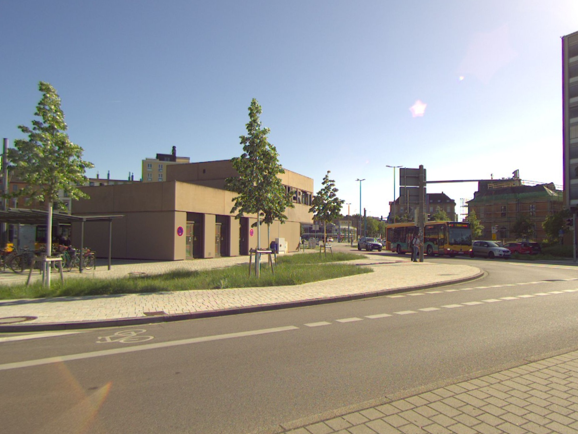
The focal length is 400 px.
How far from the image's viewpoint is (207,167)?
33.7m

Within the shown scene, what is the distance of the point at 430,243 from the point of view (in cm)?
3534

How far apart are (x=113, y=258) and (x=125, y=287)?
12.8 m

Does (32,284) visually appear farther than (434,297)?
Yes

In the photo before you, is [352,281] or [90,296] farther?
[352,281]

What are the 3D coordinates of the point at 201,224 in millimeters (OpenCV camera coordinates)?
(-5696, 475, 26077)

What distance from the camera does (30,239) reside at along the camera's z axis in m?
24.4

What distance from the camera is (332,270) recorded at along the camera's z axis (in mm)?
15237

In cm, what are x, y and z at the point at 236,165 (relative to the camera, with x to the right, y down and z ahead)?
(-185, -173, 1407)

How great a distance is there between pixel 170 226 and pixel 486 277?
56.0ft

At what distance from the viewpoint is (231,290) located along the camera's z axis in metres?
10.2

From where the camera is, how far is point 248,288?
420 inches

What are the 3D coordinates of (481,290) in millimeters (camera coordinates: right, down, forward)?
(4984, 1829, 10186)

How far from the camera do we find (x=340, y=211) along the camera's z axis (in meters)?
26.5

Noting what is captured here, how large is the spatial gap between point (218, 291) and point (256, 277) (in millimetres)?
2302

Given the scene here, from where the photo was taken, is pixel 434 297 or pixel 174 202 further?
pixel 174 202

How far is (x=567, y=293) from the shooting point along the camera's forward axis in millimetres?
9778

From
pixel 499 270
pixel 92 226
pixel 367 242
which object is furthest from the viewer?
pixel 367 242

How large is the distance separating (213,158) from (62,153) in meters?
21.9

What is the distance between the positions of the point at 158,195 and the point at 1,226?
9.40 meters

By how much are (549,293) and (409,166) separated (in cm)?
1783

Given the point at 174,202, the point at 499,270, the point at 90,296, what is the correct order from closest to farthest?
the point at 90,296, the point at 499,270, the point at 174,202

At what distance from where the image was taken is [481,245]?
3410cm
